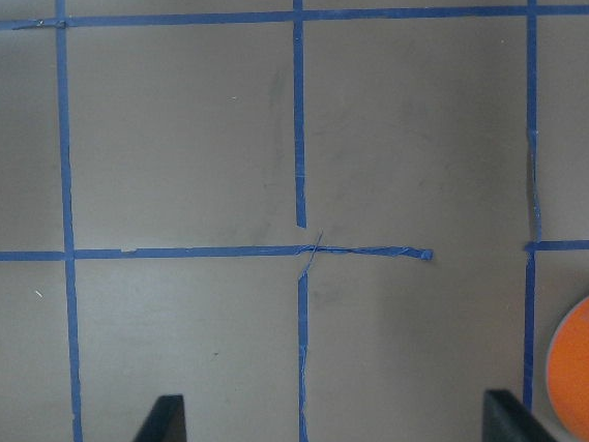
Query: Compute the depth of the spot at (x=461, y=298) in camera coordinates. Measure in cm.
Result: 50.4
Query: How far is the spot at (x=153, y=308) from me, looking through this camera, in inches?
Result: 20.0
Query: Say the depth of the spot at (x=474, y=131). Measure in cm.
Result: 49.4
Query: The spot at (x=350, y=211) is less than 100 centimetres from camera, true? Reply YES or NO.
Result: YES
